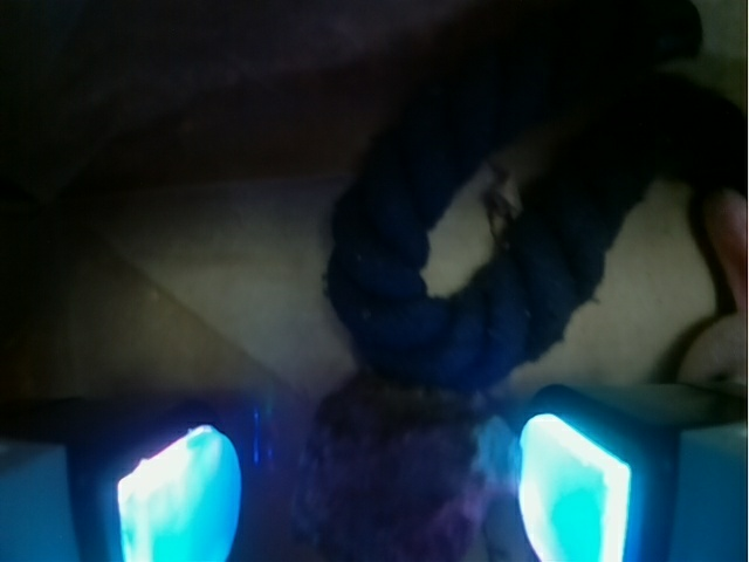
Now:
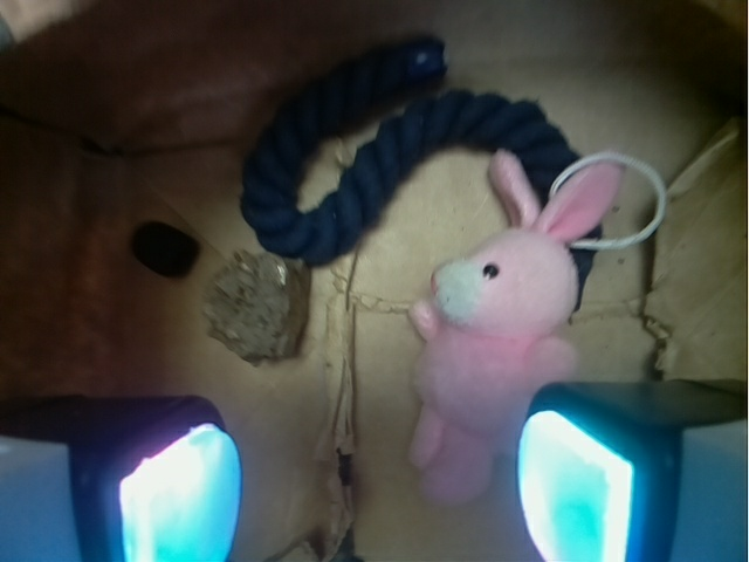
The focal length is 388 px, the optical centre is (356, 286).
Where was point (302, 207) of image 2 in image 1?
[424, 283]
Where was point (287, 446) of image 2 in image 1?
out of view
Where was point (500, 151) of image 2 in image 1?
[725, 189]
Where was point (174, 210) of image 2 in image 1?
[174, 297]
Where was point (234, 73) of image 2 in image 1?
[305, 30]
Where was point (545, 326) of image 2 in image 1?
out of view
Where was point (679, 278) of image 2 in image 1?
out of view
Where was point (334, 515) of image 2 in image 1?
out of view
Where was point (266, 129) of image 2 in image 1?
[382, 145]
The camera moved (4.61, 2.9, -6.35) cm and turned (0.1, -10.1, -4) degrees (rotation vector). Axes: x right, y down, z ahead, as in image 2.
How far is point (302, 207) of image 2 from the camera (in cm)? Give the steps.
Same point in image 1: (424, 283)
Lens distortion: small
Corrected for the turn = (424, 283) rotated by (-0.1, 10.1, 4) degrees = (497, 291)
Disparity in x = 497 − 302 = 195 px
Pixels from centre = 497 − 356 = 141 px
Depth = (focal length × move right − pixels from centre × move ahead) ÷ disparity = (388 × 4.61 − 141 × (-6.35)) ÷ 195 = (1788.68 − (-895.35)) ÷ 195 = 2684.03 ÷ 195 = 13.8 cm
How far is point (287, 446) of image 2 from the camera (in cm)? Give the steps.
Same point in image 1: out of view, so can't triangulate
Depth by eye ≈ 13.6 cm
